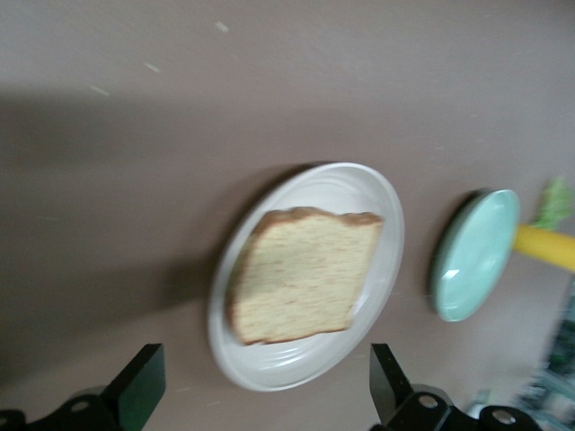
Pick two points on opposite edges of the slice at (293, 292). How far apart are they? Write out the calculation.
Real size ~ 11.5 cm
Edges: (278, 341), (320, 210)
Size in the image = sqrt((320 - 278)**2 + (341 - 210)**2) = 138 px
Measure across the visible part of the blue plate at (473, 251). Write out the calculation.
Real size ~ 19.9 cm
Edges: (441, 317), (505, 189)
Size in the image = sqrt((505 - 441)**2 + (317 - 189)**2) = 143 px
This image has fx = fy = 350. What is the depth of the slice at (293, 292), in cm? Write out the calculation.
Depth = focal length * real size / size in the image = 350 * 11.5 / 138 = 29.2 cm
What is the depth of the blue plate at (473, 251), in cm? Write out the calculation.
Depth = focal length * real size / size in the image = 350 * 19.9 / 143 = 48.7 cm
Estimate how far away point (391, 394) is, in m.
0.116
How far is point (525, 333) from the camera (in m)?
0.987
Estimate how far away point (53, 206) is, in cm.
17.9
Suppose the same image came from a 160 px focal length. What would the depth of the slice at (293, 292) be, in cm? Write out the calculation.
Depth = focal length * real size / size in the image = 160 * 11.5 / 138 = 13.3 cm
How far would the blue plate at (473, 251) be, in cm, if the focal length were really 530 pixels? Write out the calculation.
Depth = focal length * real size / size in the image = 530 * 19.9 / 143 = 73.8 cm
